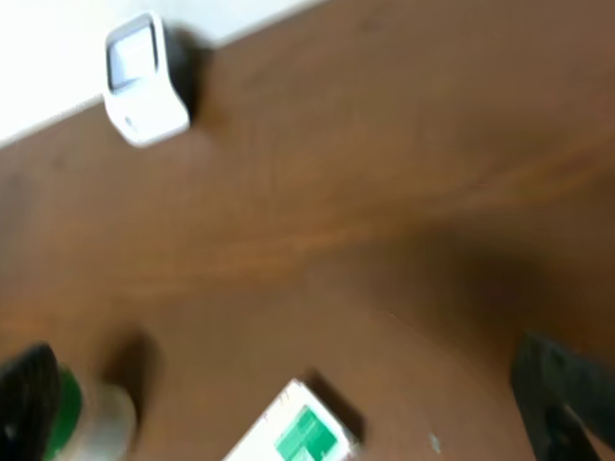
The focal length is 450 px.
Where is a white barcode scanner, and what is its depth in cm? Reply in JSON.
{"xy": [150, 62], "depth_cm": 48.4}
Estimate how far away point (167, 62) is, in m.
0.473
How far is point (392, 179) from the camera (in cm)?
35.3
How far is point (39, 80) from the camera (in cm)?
61.5
